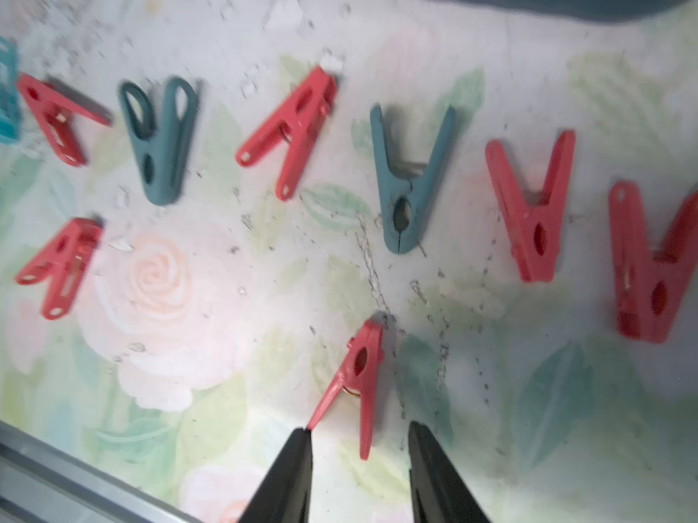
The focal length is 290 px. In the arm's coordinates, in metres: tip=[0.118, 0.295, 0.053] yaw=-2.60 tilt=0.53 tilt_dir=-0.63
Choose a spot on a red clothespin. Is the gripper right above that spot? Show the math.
Red clothespin: at (360, 375)
Where the gripper would land: (371, 395)
Offset right in the image ≈ -0.005 m
Offset up in the image ≈ 0.008 m
Image right, in the arm's axes = (cos(yaw), sin(yaw)) = (cos(-2.60), sin(-2.60)) = (-0.857, -0.516)
Image up, in the arm's axes = (-sin(yaw), cos(yaw)) = (0.516, -0.857)
Move = offset right × image right + offset up × image up = -0.005 × (-0.857, -0.516) + 0.008 × (0.516, -0.857) = (0.008, -0.004) m
Target = tip + move = (0.118, 0.295) + (0.008, -0.004) = (0.126, 0.291) m
Length of the move = √(0.008² + (-0.004)²) = 0.009 m
Lined up (within 0.02 m)? 0.009 < 0.02, so yes
